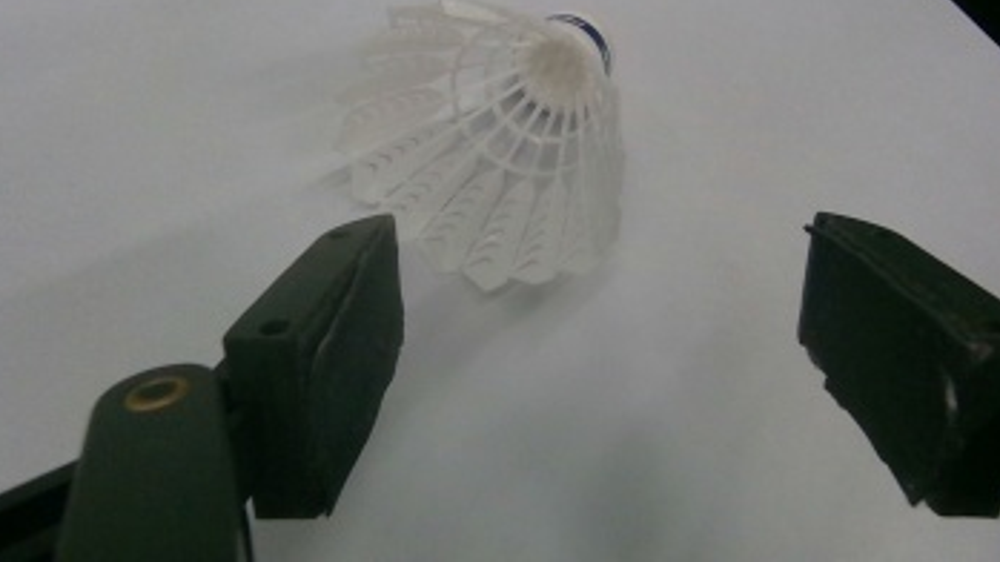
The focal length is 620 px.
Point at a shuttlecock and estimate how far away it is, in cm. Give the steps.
Pixel: (508, 147)
Opposite edges: (342, 129), (623, 165)
Apparent size = √((623 − 342)² + (165 − 129)²) = 283 px
Real size ≈ 7.8 cm
Depth = focal length × real size / apparent size = 620 × 7.8 / 283 = 17.1 cm
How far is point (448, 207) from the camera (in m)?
0.152
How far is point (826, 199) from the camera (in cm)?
20.8
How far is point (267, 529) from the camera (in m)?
0.101
